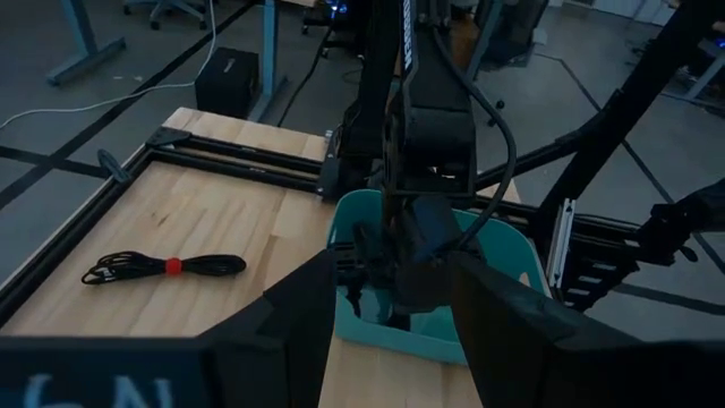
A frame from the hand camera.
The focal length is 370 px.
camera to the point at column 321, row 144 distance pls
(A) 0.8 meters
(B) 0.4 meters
(A) 0.8 meters
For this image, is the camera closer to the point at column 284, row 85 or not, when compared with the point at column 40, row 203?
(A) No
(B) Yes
(A) No
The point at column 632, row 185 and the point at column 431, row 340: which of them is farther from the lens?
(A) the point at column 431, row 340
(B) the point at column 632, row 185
(B) the point at column 632, row 185
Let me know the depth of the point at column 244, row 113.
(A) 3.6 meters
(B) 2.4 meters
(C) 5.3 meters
(B) 2.4 meters
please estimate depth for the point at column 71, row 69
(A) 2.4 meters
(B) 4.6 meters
(A) 2.4 meters
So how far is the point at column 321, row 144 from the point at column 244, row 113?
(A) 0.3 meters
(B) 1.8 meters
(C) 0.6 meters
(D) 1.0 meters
(B) 1.8 meters
